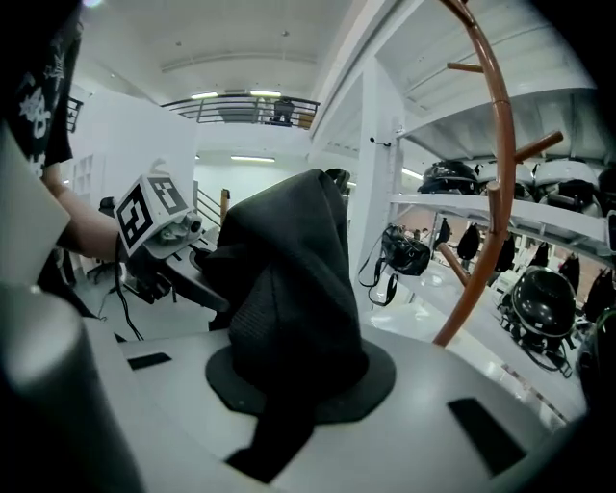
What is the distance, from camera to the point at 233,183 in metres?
3.847

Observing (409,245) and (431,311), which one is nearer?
(409,245)

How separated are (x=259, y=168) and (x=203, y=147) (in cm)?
178.9

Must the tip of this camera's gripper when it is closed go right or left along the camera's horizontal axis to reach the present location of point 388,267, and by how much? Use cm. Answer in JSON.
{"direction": "right", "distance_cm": 49.0}

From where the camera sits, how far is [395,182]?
808 millimetres

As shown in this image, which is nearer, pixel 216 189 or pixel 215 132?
pixel 215 132

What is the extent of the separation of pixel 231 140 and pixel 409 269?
14.782 ft

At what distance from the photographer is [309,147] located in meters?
3.260

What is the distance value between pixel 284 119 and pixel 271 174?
62.27 inches

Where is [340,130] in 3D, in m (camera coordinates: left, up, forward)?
(-0.643, 2.263, 2.394)

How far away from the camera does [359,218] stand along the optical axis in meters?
0.991

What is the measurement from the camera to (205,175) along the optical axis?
3.547m

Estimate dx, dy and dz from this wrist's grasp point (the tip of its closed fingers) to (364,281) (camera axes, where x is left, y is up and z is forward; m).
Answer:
(-0.404, -0.204, 0.855)

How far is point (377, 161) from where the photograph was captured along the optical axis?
32.06 inches

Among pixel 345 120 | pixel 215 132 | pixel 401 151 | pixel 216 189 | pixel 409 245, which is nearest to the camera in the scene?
pixel 409 245

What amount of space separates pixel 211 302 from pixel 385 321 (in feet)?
3.699

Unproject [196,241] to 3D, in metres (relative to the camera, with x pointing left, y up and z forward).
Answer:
(0.164, 0.006, 0.184)

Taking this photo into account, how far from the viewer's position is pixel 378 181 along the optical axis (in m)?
0.842

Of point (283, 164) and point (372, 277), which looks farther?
point (283, 164)

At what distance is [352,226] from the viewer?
3.527 ft

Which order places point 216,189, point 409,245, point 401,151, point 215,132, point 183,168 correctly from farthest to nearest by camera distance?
point 216,189
point 215,132
point 183,168
point 401,151
point 409,245

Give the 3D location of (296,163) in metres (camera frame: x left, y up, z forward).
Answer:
(0.325, 2.480, 4.051)

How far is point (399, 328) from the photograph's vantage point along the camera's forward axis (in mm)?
819

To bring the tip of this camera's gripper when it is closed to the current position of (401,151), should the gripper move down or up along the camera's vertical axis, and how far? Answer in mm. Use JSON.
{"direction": "up", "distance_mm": 672}

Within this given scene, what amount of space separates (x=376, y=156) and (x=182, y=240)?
1.063m

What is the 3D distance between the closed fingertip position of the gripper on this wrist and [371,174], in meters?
1.004

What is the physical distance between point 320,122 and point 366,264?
2.869 metres
